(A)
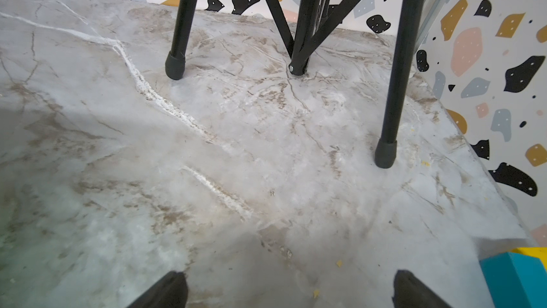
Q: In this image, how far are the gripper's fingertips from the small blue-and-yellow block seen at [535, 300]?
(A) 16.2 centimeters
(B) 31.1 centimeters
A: A
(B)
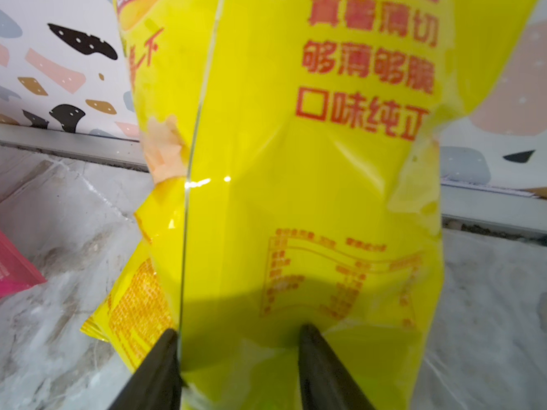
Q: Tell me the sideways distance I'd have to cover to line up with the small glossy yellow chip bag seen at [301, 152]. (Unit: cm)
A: 1.4 centimeters to the right.
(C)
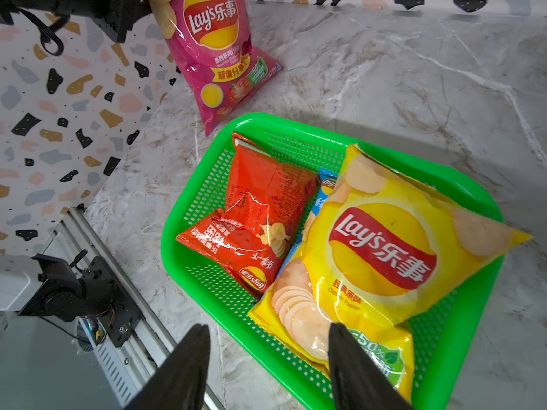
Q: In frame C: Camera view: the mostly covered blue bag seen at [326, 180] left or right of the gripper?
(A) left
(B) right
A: B
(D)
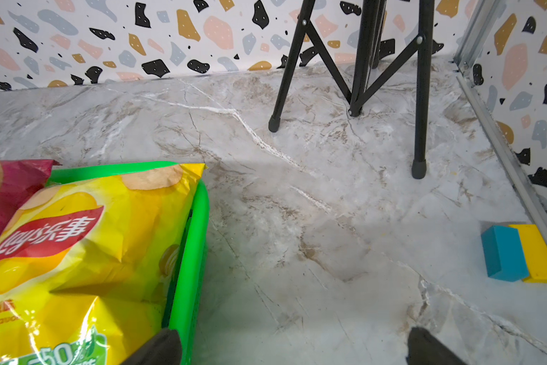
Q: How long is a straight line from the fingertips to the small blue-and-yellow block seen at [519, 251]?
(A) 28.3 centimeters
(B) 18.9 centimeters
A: A
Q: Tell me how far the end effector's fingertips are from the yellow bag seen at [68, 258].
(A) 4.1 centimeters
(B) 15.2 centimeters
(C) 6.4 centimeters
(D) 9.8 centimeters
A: B
